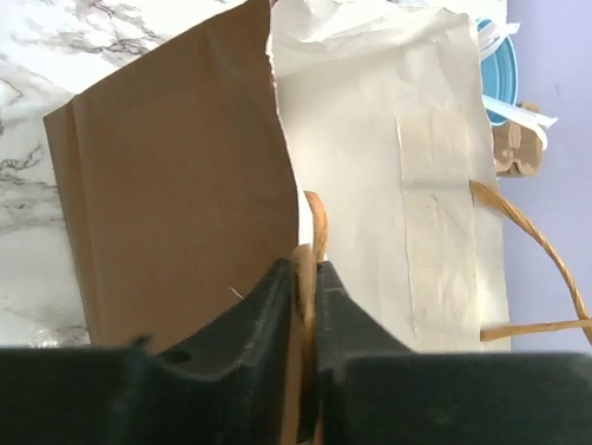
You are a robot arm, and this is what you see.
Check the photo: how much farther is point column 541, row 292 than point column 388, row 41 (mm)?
552 millimeters.
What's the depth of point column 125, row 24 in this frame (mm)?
364 millimeters.
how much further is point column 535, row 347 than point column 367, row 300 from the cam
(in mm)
482 millimeters.
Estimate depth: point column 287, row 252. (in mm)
150 millimeters.
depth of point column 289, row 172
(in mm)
147 millimeters.
